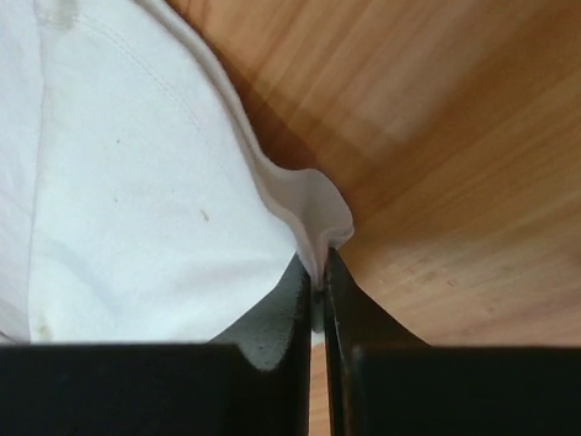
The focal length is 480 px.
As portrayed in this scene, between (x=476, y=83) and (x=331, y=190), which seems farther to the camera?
(x=331, y=190)

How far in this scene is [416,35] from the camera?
102mm

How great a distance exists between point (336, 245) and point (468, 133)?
0.056 metres

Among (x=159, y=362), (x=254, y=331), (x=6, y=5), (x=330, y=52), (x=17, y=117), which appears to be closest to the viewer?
(x=159, y=362)

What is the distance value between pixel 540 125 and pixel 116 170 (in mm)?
165

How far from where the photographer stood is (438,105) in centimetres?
10.8

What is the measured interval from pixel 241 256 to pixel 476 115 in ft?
0.343

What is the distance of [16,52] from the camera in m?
0.206

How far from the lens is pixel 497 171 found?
10.8cm

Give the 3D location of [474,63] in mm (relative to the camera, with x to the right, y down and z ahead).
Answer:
(39, -33, 98)

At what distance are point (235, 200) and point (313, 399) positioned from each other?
0.086 meters

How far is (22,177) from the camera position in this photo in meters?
0.277

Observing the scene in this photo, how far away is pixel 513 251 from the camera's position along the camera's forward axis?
11.7 cm

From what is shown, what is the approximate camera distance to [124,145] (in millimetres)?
190

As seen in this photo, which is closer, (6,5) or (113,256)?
(6,5)

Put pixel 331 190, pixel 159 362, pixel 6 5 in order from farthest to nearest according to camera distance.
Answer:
pixel 6 5
pixel 331 190
pixel 159 362

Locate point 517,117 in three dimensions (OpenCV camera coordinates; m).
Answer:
(0.049, -0.022, 0.098)

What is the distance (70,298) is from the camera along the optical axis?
31.1 cm

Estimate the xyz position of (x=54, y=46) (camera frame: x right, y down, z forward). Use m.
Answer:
(-0.087, -0.064, 0.178)

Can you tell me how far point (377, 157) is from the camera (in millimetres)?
126

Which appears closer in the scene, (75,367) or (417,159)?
(75,367)

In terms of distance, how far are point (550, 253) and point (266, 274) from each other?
9.8cm

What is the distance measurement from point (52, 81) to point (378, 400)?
0.658 ft
